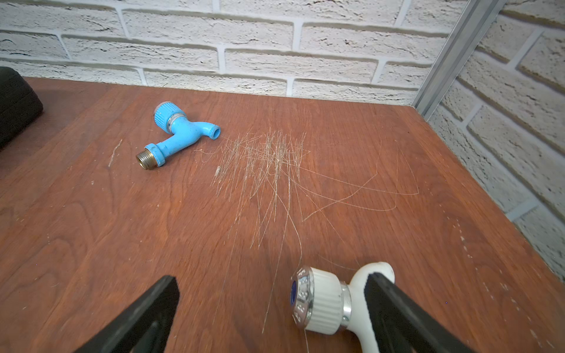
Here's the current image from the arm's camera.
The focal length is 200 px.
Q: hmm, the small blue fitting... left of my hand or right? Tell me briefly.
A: Left, as far as I can tell.
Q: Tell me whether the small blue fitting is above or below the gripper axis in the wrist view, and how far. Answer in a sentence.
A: Go 0.021 m up.
